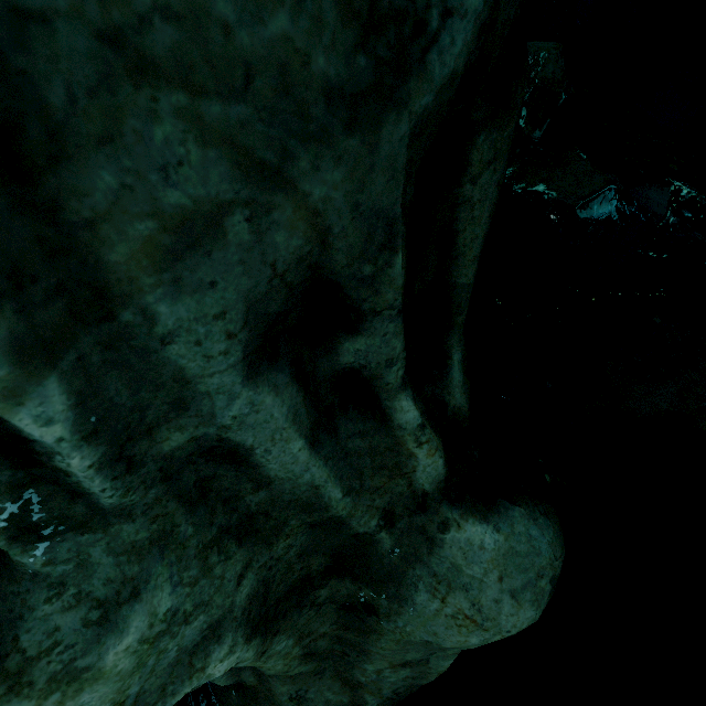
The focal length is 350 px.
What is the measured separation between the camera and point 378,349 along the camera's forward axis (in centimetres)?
121

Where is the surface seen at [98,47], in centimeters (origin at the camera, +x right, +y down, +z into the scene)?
(-33, -39, 46)

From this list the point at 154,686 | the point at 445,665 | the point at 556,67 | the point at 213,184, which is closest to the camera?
the point at 213,184

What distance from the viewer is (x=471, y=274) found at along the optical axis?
57.3 inches

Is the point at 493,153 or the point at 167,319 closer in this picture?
the point at 167,319

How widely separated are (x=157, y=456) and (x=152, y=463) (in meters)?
0.02

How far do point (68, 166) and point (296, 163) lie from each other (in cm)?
37

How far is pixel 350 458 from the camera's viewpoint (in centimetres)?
147

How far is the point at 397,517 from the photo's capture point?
5.43ft

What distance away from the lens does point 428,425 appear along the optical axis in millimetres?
1551

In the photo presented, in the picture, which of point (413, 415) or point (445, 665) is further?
point (445, 665)

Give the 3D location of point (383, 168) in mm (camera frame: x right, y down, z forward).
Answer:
(69, -421, 805)

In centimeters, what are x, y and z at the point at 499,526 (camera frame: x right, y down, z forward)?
(68, 81, 164)

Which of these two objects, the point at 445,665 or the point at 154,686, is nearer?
the point at 154,686

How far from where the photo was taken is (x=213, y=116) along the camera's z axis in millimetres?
582

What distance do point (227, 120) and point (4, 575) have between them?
1.24m

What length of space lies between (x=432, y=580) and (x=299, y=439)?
1.01 m

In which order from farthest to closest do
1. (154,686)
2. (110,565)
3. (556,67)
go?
(556,67) > (154,686) > (110,565)

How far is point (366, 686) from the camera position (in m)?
2.08

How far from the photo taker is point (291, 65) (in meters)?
0.61

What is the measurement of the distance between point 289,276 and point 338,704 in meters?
2.65

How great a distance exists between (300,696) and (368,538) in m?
1.29

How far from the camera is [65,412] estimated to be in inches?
27.5
